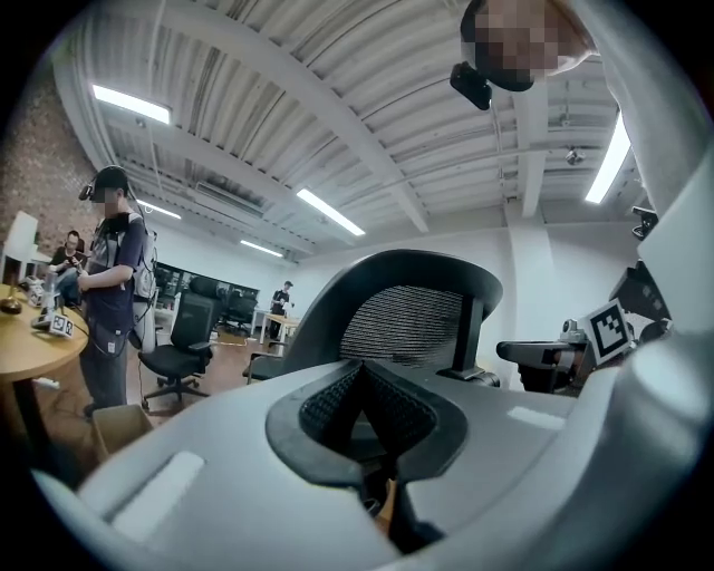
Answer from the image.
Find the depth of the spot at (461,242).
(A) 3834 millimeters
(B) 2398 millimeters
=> (B)
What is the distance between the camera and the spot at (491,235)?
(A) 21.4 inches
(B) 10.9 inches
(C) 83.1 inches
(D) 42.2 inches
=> (C)
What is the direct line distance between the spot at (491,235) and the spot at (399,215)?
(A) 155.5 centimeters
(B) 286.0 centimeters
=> (A)
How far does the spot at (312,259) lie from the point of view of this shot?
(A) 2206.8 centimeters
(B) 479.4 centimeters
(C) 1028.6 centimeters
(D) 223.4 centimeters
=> (B)
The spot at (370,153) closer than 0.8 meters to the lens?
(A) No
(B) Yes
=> (A)
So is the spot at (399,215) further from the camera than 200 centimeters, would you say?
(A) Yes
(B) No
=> (A)
